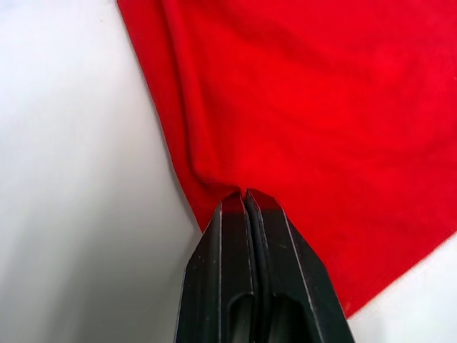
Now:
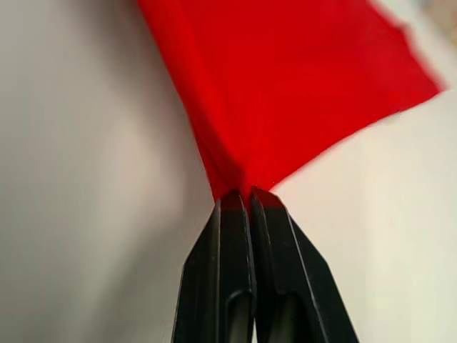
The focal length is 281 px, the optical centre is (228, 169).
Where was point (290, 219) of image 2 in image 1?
on the gripper
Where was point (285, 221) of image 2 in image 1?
on the gripper
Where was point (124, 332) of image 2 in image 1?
out of view
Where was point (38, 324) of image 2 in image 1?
out of view
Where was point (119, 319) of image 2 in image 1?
out of view
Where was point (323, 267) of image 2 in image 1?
on the gripper
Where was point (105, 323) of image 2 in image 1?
out of view
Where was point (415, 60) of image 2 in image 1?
out of view
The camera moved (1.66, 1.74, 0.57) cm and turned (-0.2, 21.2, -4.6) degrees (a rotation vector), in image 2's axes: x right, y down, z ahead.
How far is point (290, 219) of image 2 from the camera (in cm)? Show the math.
Match in image 1: it moves with the camera, so can't triangulate
Estimated depth ≈ 7.3 cm
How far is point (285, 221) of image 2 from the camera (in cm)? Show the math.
Match in image 1: it moves with the camera, so can't triangulate
Estimated depth ≈ 7.2 cm
